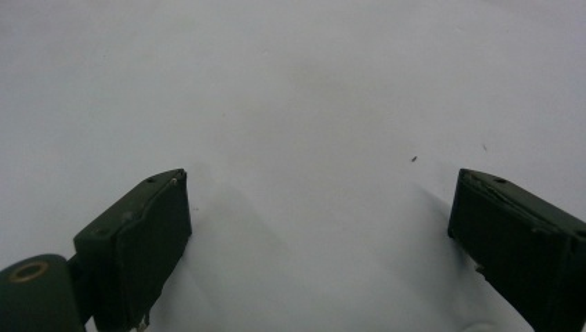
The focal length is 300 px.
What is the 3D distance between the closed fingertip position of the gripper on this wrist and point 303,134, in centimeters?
1.9

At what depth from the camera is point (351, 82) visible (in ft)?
0.422

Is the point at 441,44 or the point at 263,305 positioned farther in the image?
the point at 441,44

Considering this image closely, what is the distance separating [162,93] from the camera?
0.417 feet

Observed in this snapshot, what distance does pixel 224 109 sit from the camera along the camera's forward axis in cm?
12.3

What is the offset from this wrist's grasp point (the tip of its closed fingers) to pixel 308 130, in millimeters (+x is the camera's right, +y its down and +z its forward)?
(-2, -20, 5)

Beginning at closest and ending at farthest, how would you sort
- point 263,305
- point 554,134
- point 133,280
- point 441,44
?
1. point 133,280
2. point 263,305
3. point 554,134
4. point 441,44

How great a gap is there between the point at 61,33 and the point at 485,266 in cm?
19.8

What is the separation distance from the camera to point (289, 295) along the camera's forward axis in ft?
0.296

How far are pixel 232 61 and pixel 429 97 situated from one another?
0.086 m

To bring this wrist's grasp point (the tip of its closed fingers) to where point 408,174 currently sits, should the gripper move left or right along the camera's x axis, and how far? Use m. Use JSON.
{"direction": "right", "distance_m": 0.033}

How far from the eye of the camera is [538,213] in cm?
6.2

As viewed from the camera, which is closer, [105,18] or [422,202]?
[422,202]

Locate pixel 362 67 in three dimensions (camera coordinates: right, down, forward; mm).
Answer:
(31, -43, 132)

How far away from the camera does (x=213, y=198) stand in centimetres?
10.5

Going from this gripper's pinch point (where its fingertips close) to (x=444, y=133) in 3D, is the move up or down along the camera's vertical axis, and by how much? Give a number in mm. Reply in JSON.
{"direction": "up", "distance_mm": 19}

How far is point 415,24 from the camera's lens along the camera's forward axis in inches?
5.73

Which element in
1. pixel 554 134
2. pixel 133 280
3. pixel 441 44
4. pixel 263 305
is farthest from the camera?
pixel 441 44

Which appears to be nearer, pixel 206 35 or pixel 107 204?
pixel 107 204

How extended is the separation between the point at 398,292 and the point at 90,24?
0.182 metres

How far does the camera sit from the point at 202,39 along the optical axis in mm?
142

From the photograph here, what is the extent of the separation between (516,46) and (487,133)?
0.182 ft

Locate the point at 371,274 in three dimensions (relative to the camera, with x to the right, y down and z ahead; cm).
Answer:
(2.4, 3.4, 9.3)

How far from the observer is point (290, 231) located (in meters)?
0.099

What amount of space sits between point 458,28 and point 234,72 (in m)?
0.109

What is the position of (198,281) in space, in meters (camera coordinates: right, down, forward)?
(-0.029, 0.036, 0.092)

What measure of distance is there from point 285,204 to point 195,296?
0.131 ft
